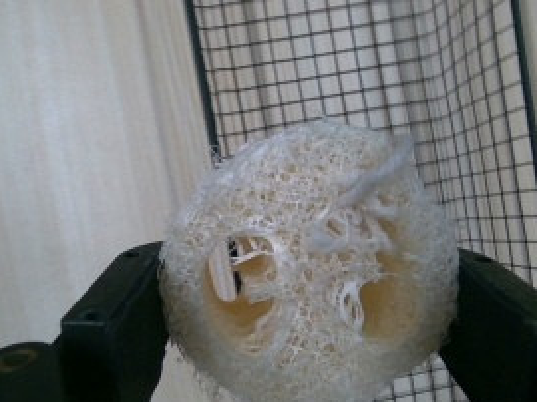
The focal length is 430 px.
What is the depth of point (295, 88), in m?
0.266
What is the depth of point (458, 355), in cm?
8.7
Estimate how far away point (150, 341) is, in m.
0.082
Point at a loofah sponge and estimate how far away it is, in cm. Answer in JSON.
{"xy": [327, 223], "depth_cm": 8.1}
